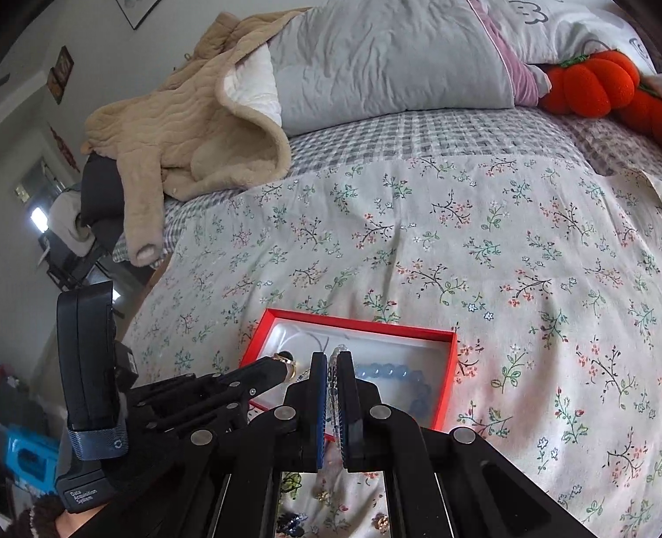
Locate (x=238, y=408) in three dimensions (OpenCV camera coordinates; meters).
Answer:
(-0.049, 0.073, 0.123)

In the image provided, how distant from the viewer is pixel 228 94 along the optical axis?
0.56 m

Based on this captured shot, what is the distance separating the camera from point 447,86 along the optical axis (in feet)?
1.43

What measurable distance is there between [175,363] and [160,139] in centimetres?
82.6

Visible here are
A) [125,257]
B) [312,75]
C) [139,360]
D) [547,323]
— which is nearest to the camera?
[547,323]

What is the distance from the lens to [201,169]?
753mm

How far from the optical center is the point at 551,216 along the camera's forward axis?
25.3 centimetres

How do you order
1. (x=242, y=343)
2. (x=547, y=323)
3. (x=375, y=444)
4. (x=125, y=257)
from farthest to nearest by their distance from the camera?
(x=125, y=257), (x=242, y=343), (x=547, y=323), (x=375, y=444)

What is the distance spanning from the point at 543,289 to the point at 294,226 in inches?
14.59

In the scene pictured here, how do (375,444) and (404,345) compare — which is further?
(404,345)

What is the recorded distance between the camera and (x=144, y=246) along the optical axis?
2.248ft

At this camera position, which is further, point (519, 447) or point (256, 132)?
point (256, 132)

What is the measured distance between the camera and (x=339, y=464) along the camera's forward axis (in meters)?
0.18

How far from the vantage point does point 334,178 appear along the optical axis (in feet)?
1.35

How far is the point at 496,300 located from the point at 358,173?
275mm

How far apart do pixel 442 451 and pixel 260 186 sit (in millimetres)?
484

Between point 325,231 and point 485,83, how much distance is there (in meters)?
0.46

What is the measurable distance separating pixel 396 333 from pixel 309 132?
0.66m

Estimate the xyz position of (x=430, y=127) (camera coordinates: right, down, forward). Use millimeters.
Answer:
(198, -291, 468)

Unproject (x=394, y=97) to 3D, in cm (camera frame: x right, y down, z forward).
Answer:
(14.1, -39.2, 51.4)

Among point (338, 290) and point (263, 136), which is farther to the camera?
point (263, 136)

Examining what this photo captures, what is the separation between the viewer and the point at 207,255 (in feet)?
1.73

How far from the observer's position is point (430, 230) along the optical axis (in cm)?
32.9
